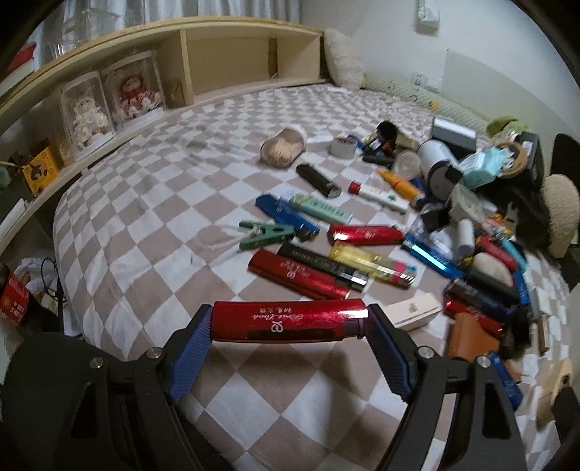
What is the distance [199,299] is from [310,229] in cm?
11.8

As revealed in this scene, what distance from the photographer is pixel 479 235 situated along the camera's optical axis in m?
0.205

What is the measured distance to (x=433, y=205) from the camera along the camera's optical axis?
9.78 inches

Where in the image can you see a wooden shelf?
[181, 61]

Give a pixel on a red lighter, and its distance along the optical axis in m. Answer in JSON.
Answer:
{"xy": [286, 320], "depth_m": 0.101}

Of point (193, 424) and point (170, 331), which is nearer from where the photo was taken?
point (193, 424)

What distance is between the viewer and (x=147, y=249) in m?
0.183

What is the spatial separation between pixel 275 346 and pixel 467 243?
21.1 centimetres

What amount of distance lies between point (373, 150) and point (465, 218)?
22.6 centimetres

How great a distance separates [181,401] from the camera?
11.1 cm

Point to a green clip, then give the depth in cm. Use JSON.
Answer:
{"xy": [268, 233], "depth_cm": 19.8}

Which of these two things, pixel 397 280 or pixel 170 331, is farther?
pixel 397 280

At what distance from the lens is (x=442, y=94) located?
2.405ft

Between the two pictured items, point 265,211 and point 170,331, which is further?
point 265,211

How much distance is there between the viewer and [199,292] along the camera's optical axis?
0.160m

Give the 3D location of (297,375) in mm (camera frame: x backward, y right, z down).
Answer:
(-122, 6, 78)

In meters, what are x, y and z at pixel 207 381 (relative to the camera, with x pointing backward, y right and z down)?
(-0.119, -0.051, 0.086)

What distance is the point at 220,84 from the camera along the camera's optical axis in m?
0.726

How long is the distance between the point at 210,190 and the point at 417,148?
0.359 metres

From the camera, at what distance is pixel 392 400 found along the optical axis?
10.7 centimetres
